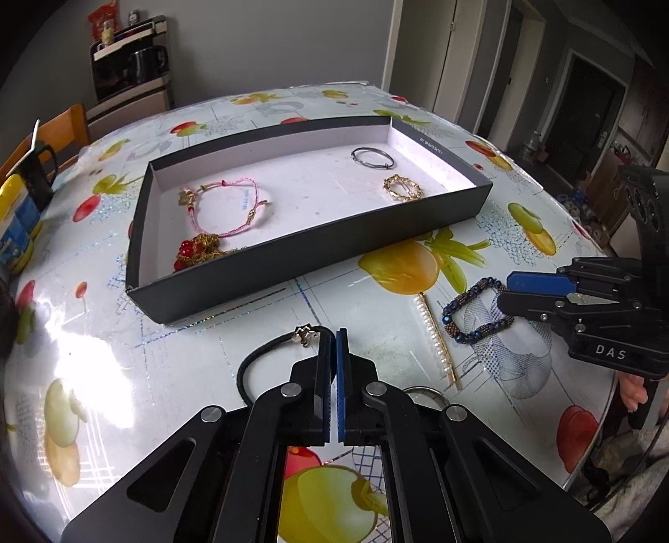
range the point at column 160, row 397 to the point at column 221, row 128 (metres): 0.38
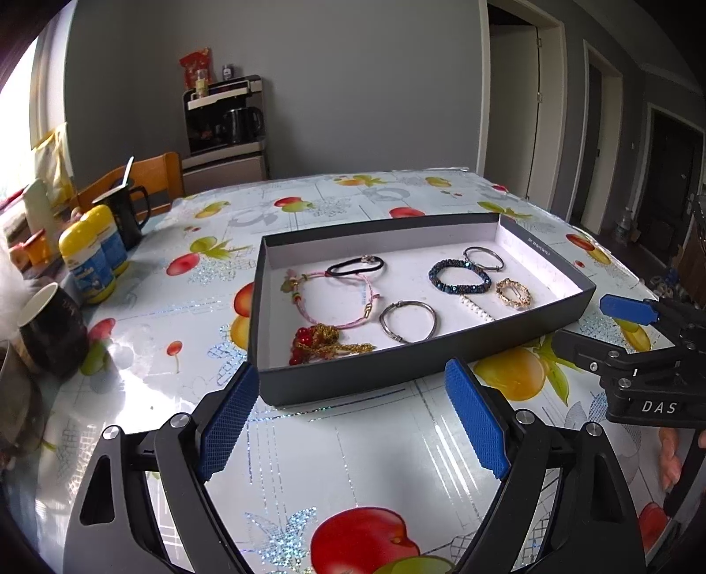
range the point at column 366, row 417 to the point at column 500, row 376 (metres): 0.10
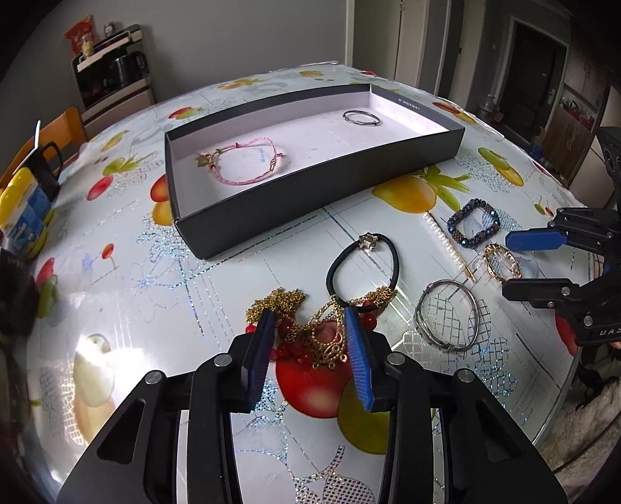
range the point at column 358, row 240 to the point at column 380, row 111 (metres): 0.26
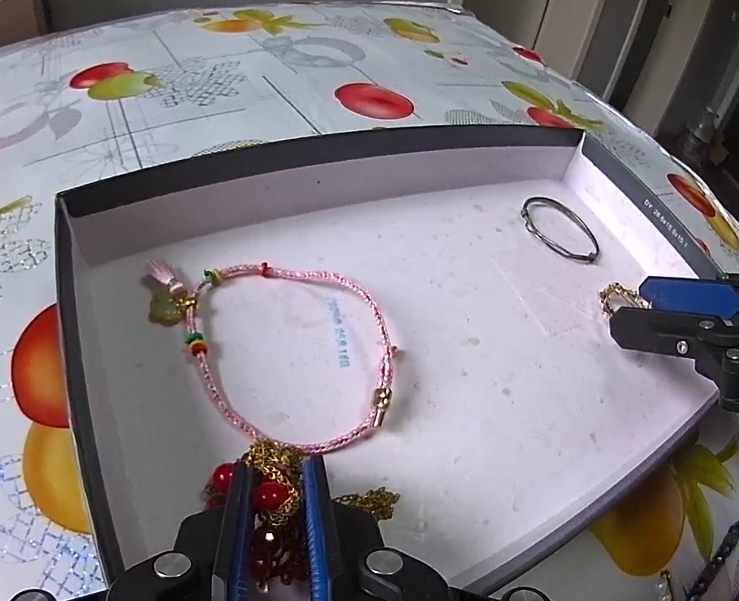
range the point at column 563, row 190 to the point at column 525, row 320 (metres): 0.13
